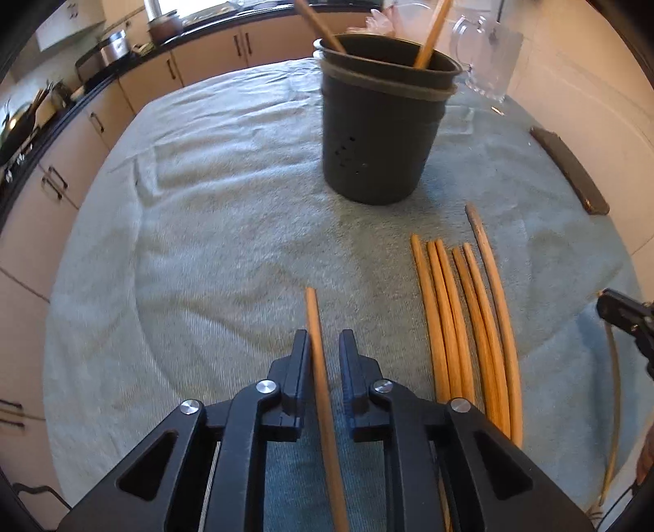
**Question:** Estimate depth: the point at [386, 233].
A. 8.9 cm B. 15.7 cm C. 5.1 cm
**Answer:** B.

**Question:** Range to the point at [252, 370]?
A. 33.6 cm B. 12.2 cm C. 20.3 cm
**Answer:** B.

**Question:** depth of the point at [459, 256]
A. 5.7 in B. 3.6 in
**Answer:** A.

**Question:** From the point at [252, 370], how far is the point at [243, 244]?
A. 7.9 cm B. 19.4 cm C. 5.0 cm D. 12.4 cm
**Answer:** A.

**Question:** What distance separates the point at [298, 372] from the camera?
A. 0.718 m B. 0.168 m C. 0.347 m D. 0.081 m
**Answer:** D.

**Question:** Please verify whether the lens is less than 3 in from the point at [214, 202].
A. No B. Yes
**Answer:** A.

